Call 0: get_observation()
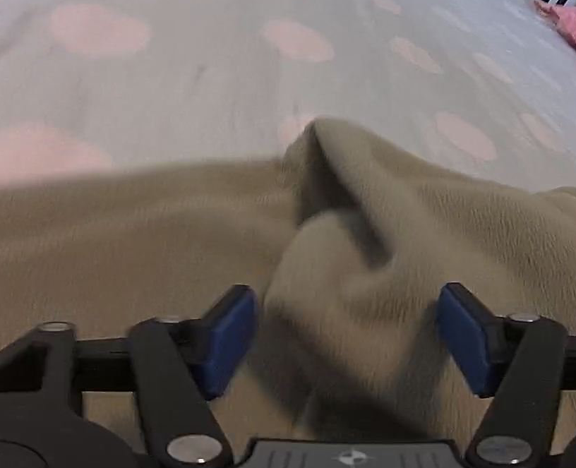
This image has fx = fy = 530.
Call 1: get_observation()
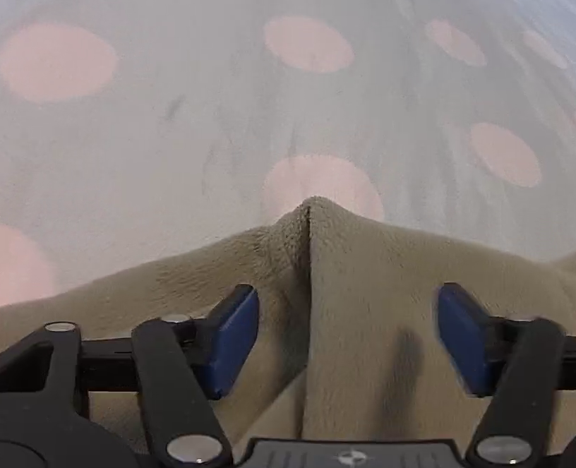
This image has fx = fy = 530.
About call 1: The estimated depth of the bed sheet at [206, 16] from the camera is 36 cm.
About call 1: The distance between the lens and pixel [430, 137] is 37 cm.
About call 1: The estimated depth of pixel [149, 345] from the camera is 10 cm.
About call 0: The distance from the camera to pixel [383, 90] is 46 cm.
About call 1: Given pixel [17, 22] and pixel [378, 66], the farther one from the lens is pixel [378, 66].
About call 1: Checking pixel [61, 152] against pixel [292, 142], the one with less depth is pixel [61, 152].
